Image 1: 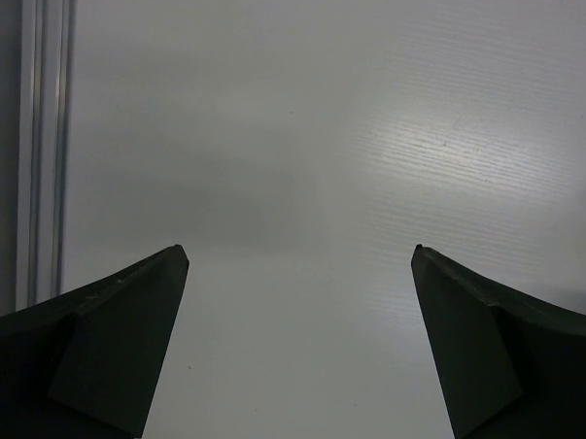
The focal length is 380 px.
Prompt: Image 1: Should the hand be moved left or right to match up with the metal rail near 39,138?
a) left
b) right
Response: a)

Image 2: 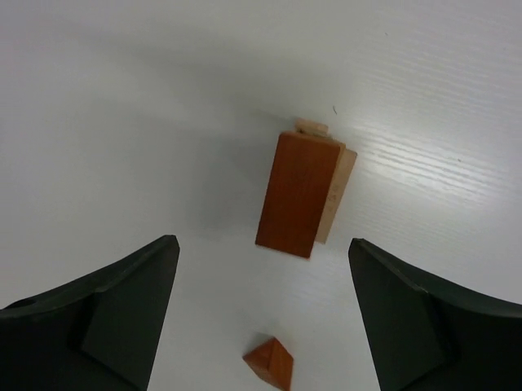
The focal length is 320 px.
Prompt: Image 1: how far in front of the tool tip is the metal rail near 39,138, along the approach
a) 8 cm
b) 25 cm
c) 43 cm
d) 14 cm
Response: d)

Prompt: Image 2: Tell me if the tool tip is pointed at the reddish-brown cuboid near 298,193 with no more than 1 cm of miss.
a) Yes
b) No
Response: b)

